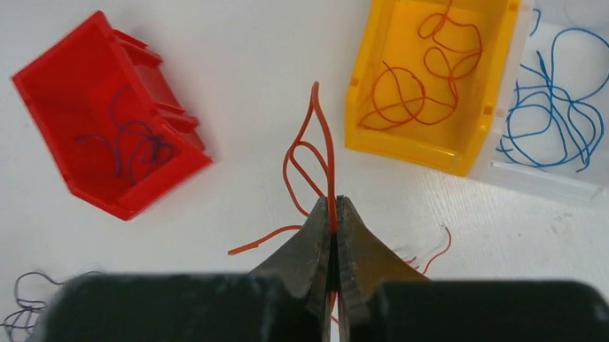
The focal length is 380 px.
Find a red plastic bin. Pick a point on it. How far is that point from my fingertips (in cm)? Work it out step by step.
Where the fingertips would meet: pixel (334, 203), depth ≈ 14.9 cm
Red plastic bin: pixel (116, 125), depth ≈ 44.7 cm
Ahead = object depth - fingertip depth = 44.7 - 14.9 = 29.8 cm
Right of the fingertips ≈ -25.8 cm
Down from the fingertips ≈ -5.6 cm
Total distance = sqrt(ahead^2 + right^2 + down^2) = sqrt(29.8^2 + (-25.8)^2 + (-5.6)^2) = 39.8 cm
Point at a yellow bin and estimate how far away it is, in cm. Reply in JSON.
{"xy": [445, 7], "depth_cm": 39.2}
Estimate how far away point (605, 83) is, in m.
0.37
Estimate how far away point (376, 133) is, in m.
0.36
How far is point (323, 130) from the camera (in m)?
0.38
